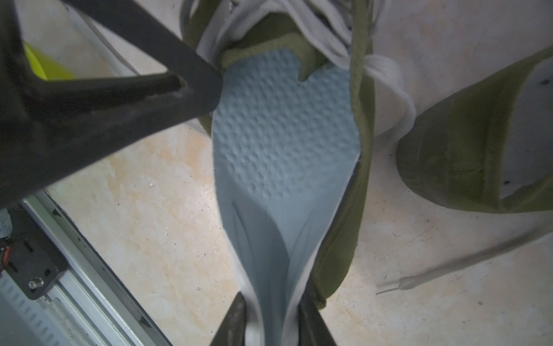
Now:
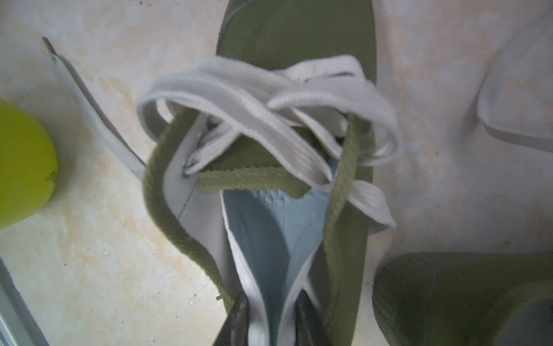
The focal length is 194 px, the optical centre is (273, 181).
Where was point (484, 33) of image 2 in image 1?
out of view
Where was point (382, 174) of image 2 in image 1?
[392, 45]
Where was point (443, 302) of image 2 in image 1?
[462, 111]
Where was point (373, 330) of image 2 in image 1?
[400, 198]
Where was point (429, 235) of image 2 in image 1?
[444, 93]
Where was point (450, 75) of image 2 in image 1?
out of view
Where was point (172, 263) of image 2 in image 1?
[209, 180]
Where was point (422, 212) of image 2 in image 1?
[434, 72]
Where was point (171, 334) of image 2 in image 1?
[218, 244]
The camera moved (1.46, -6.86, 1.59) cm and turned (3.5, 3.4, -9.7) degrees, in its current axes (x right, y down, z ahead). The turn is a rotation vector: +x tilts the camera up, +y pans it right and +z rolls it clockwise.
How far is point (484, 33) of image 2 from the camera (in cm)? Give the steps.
In image 1: out of view, so can't triangulate
Depth ≈ 13.2 cm
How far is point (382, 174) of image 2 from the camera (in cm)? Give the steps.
In image 1: (392, 45)
Lens distortion: small, but non-square pixels can throw off triangulation
Depth ≈ 14.5 cm
